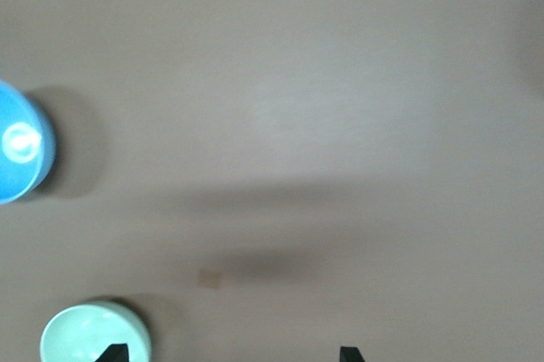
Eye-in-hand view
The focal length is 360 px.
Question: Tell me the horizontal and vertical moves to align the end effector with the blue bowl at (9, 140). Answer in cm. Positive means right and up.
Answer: -28.7, 12.7

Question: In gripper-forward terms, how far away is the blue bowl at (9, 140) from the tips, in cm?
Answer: 27.9

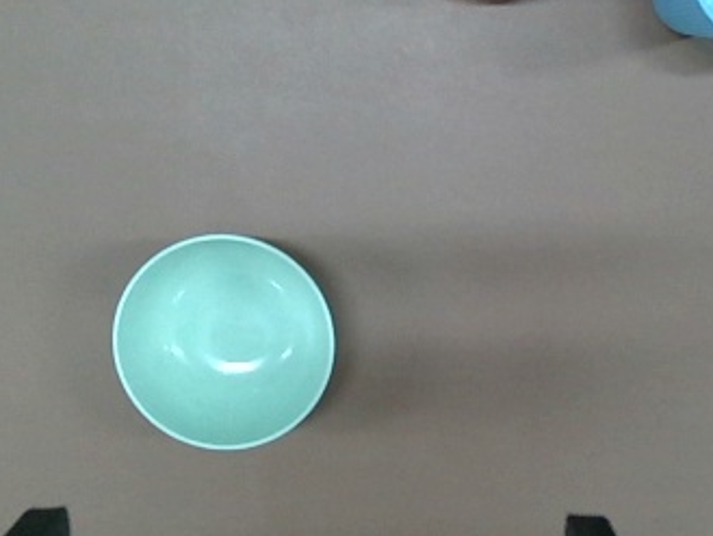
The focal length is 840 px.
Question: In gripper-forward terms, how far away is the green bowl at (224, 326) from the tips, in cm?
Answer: 39.3

